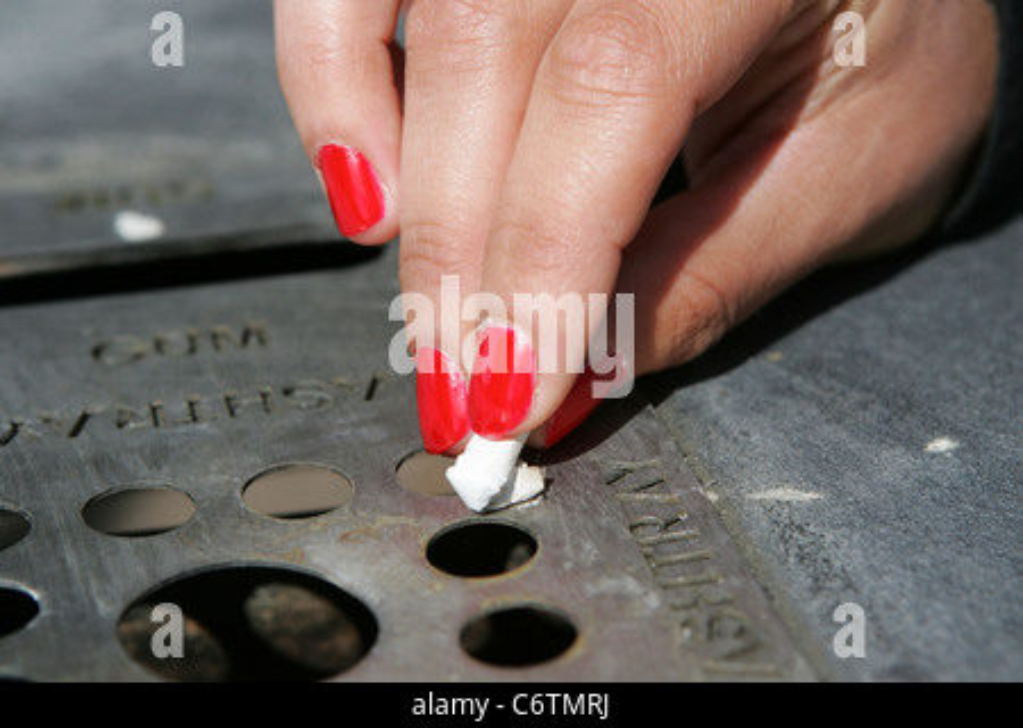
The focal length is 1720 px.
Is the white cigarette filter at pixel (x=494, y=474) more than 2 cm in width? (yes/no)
No.

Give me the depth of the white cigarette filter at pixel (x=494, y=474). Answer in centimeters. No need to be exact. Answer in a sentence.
The white cigarette filter at pixel (x=494, y=474) is at a depth of 19 cm.

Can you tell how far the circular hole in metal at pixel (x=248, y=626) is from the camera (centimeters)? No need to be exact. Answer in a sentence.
The distance from the camera to the circular hole in metal at pixel (x=248, y=626) is 22 cm.

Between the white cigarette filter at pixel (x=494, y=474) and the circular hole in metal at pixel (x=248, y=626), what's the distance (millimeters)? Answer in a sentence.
Measured in 3D, the distance from the white cigarette filter at pixel (x=494, y=474) to the circular hole in metal at pixel (x=248, y=626) is 45 mm.

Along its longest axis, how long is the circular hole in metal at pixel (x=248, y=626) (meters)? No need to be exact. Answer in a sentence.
The actual length of the circular hole in metal at pixel (x=248, y=626) is close to 0.03 m.

